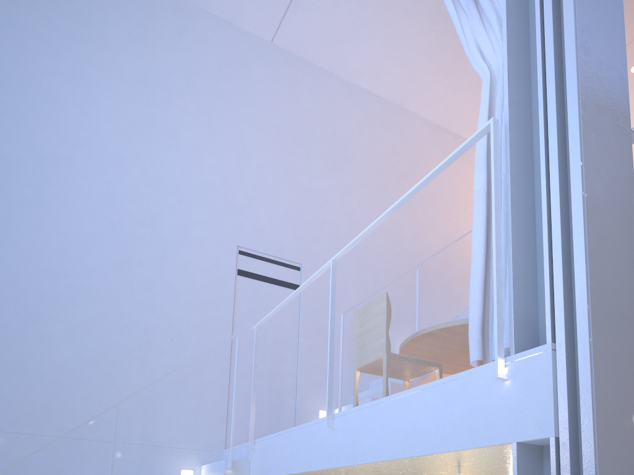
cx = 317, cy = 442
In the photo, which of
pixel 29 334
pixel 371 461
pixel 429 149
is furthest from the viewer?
pixel 429 149

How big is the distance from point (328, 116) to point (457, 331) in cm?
207

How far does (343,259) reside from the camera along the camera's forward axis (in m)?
2.94

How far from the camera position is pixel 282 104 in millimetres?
2867

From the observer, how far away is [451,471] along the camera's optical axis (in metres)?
1.50

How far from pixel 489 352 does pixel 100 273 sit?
1.86 meters

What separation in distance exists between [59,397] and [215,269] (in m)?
0.98

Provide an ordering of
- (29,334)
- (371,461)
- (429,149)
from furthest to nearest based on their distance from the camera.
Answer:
(429,149), (29,334), (371,461)

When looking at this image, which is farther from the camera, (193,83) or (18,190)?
(193,83)

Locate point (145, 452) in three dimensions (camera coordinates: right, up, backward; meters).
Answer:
(-0.78, -0.05, -2.30)

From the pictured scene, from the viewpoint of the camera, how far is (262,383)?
2.62 meters

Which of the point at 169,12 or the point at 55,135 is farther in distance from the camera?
the point at 169,12

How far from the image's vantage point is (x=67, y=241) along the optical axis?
2252 millimetres

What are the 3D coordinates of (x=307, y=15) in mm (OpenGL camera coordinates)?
(-51, 2279, -2720)

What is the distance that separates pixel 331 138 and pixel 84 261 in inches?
65.3

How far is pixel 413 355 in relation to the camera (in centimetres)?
197

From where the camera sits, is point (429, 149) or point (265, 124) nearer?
point (265, 124)

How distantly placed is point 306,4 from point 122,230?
1.58 metres

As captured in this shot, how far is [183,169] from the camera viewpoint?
2547mm

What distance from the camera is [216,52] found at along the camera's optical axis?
2.71 metres

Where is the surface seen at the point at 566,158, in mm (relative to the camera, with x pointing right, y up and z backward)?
(446, 508, -913)

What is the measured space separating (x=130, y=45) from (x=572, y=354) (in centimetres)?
277

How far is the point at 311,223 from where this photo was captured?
2.87 metres
